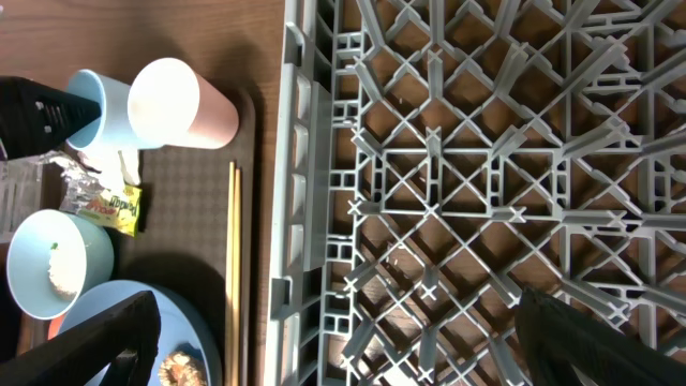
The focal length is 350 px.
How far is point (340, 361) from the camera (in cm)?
32.7
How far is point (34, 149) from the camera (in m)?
0.30
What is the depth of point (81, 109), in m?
0.33
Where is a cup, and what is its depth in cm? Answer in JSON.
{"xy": [108, 134], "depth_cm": 32.5}
